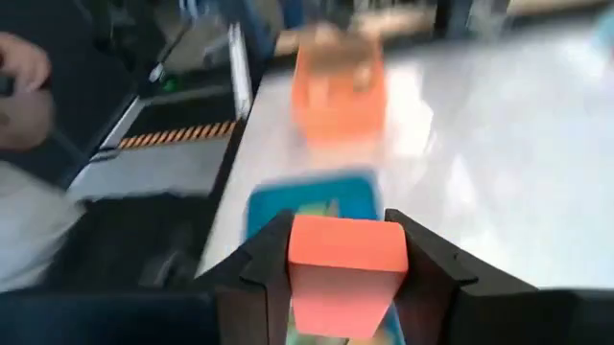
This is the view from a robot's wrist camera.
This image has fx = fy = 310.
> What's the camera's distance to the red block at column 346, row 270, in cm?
The depth is 7.8 cm.
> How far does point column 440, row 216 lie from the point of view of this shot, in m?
It's 0.325 m away.
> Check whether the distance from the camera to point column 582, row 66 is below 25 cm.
Nope
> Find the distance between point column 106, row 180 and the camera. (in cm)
About 176.2 cm from the camera.
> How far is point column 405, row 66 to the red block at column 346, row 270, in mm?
517 mm
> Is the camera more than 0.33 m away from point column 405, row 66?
Yep
